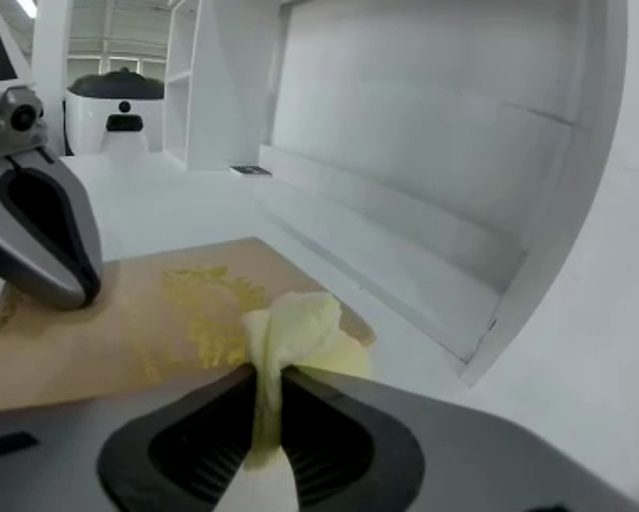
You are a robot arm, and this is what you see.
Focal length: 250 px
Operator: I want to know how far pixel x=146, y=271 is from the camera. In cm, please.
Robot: It's 16.0 centimeters away.
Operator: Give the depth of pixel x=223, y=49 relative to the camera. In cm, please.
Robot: Roughly 49.4 centimeters from the viewpoint.
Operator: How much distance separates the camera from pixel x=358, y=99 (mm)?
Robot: Estimated at 499 millimeters.
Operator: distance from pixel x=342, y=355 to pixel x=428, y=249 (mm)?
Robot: I get 354 millimeters.
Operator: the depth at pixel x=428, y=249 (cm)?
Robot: Pixel x=428, y=249 sits about 42.3 centimeters away.
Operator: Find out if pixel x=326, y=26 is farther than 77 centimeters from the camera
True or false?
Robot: false
